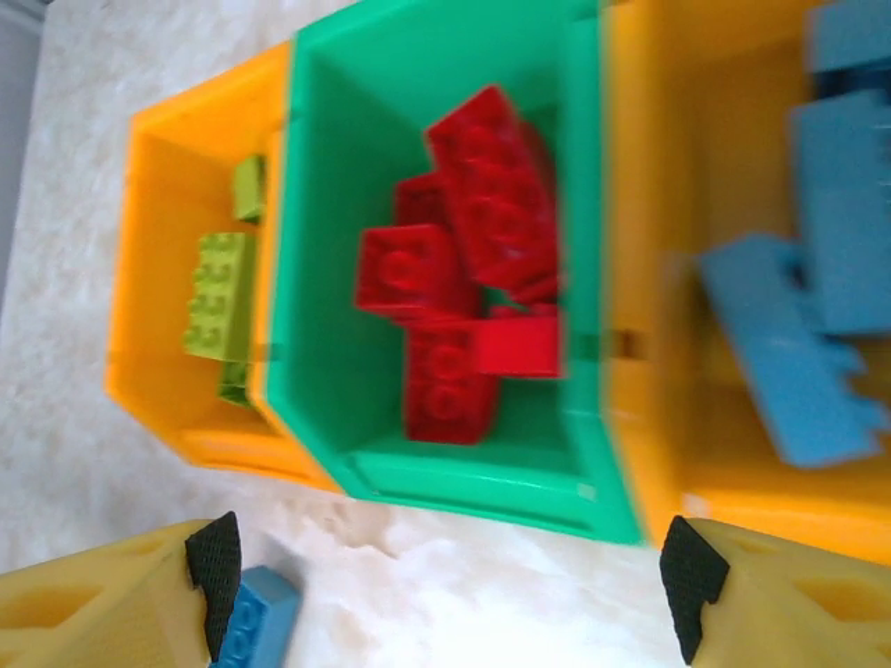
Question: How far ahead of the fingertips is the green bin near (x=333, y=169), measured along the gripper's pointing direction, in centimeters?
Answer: Roughly 14.7 cm ahead of the tips.

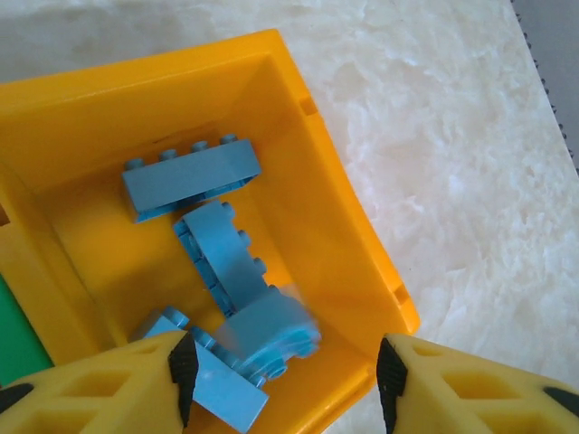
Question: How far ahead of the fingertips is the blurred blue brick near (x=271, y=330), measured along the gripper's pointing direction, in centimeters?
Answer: Roughly 4.5 cm ahead of the tips.

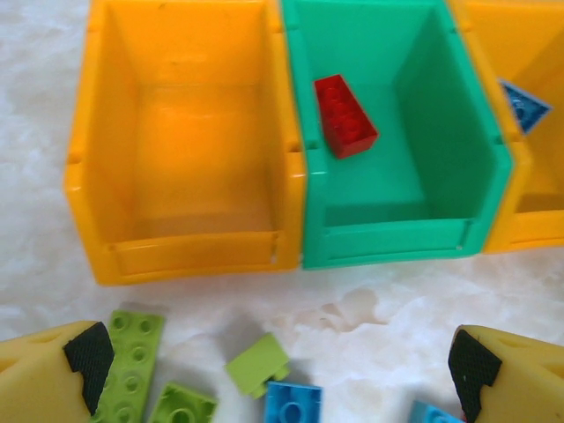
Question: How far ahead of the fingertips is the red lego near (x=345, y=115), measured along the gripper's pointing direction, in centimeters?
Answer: Roughly 20.4 cm ahead of the tips.

